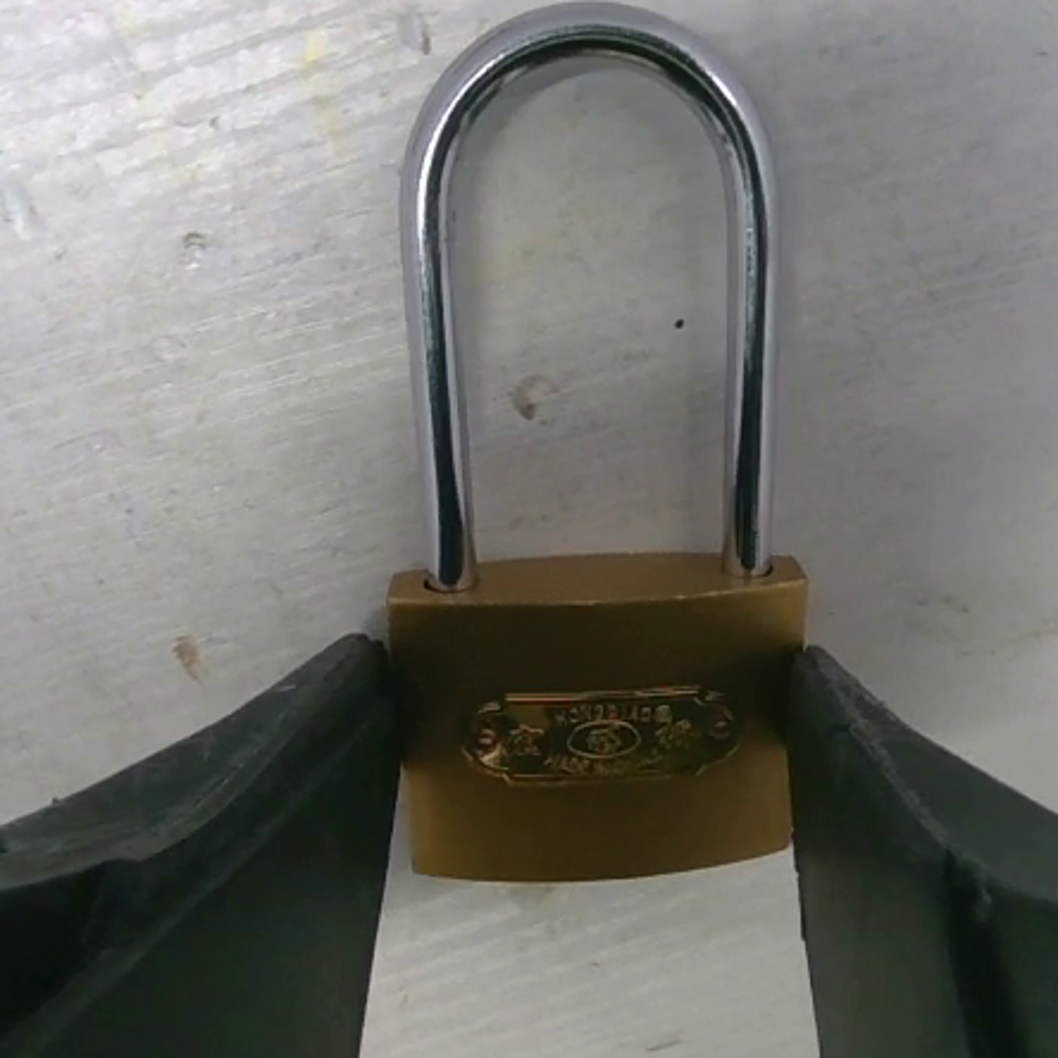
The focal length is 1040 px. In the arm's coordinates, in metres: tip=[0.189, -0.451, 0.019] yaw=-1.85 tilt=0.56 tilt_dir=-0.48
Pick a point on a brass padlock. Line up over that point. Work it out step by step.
Brass padlock: at (589, 663)
Spot straight below the gripper: (588, 661)
Offset right in the picture ~ 0.000 m
Offset up in the picture ~ 0.004 m
Picture right, in the arm's axes = (cos(yaw), sin(yaw)) = (cos(-1.85), sin(-1.85)) = (-0.276, -0.961)
Picture up, in the arm's axes = (-sin(yaw), cos(yaw)) = (0.961, -0.276)
Move = offset right * picture right + offset up * picture up = 0.000 * (-0.276, -0.961) + 0.004 * (0.961, -0.276) = (0.004, -0.001) m
Goal = tip + move = (0.189, -0.451) + (0.004, -0.001) = (0.193, -0.452) m
Length of the move = sqrt(0.004**2 + (-0.001)**2) = 0.004 m
Lined up before the move (within 0.02 m)? 0.004 < 0.02, so yes
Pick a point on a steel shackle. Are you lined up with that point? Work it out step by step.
Steel shackle: at (618, 32)
Spot straight below the gripper: (588, 661)
Offset right in the picture ~ 0.004 m
Offset up in the picture ~ 0.082 m
Picture right, in the arm's axes = (cos(yaw), sin(yaw)) = (cos(-1.85), sin(-1.85)) = (-0.276, -0.961)
Picture up, in the arm's axes = (-sin(yaw), cos(yaw)) = (0.961, -0.276)
Move = offset right * picture right + offset up * picture up = 0.004 * (-0.276, -0.961) + 0.082 * (0.961, -0.276) = (0.078, -0.026) m
Goal = tip + move = (0.189, -0.451) + (0.078, -0.026) = (0.267, -0.477) m
Length of the move = sqrt(0.078**2 + (-0.026)**2) = 0.082 m
Lined up (within 0.02 m)? 0.082 >= 0.02, so no
